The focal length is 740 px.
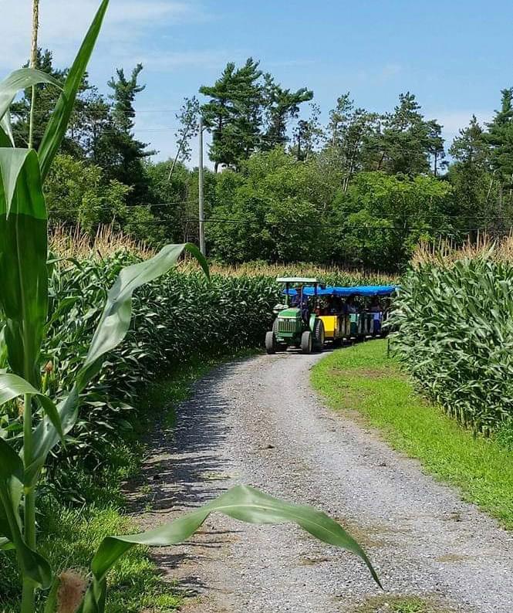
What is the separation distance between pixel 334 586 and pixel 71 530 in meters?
1.95

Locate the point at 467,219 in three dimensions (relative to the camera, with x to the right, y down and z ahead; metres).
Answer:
(16.81, -6.93, 59.22)

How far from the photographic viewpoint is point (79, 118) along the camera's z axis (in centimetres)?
4516

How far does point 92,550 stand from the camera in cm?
509

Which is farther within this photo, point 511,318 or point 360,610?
point 511,318

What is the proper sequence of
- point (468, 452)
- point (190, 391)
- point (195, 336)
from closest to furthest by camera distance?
point (468, 452), point (190, 391), point (195, 336)

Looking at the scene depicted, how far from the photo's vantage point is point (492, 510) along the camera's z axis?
6.87m

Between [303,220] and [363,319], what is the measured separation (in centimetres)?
2456

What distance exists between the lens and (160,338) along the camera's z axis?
13562 millimetres

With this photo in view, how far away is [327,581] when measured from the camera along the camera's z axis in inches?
202

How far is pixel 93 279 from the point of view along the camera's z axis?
8.70m

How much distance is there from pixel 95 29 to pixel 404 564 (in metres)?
4.86

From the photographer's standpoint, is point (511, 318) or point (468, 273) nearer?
point (511, 318)

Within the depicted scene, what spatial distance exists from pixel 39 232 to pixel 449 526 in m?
5.76

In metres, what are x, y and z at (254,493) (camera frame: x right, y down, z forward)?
(0.00, 0.42, 1.66)

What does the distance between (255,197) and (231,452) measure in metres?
41.6

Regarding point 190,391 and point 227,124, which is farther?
point 227,124

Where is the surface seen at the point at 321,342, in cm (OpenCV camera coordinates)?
(193, 107, 2206)

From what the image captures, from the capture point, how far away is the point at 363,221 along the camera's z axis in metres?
55.0

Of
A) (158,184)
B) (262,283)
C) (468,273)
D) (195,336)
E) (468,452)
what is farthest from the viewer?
(158,184)

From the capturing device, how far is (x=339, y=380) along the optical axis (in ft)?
50.5

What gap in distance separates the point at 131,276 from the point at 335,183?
6132 centimetres

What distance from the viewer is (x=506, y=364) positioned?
901cm
